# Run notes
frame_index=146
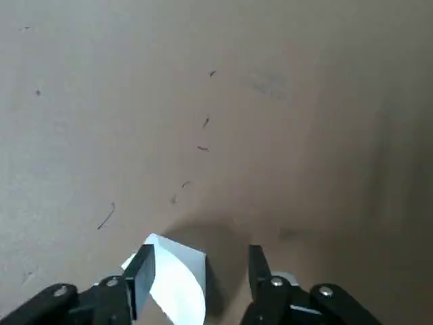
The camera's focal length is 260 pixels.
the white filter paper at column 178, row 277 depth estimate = 15.8 centimeters.
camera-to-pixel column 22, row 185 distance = 17.7 centimeters.
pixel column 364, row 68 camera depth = 20.4 centimeters.
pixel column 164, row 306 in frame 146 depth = 17.3 centimeters.
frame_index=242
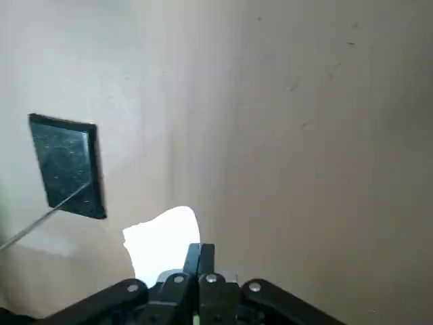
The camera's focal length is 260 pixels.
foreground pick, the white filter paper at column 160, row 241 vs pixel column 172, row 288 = Pixel column 172, row 288.
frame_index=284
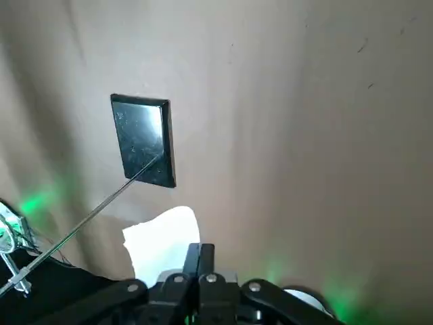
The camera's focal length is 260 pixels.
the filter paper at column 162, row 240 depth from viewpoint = 17.4 centimeters.
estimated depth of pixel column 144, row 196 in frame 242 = 50.8 centimeters.
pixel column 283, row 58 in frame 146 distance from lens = 19.8 centimeters.
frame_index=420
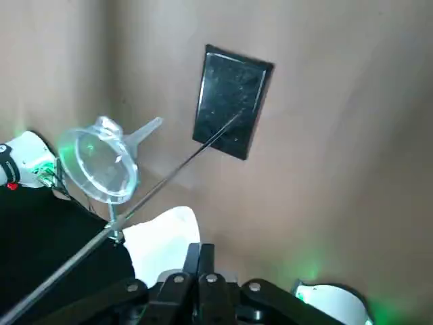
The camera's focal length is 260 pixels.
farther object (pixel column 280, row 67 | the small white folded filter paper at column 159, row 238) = Pixel column 280, row 67.
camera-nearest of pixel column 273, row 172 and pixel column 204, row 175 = Pixel column 273, row 172.
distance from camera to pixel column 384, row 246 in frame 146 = 19.9 centimeters.
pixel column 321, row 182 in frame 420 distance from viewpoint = 53.0 centimeters.
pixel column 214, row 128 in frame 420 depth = 55.7 centimeters.
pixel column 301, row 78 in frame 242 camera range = 35.9 centimeters.
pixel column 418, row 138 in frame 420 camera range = 42.1 centimeters.
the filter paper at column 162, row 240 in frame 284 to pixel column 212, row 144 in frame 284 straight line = 37.0 centimeters.
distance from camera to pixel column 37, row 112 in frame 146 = 18.0 centimeters.
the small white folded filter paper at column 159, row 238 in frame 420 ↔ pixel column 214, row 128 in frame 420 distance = 40.6 centimeters.
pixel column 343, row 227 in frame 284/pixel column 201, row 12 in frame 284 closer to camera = Pixel column 201, row 12 in frame 284.
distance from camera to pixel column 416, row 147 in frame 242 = 36.5 centimeters.
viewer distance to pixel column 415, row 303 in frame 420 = 57.2 centimeters.
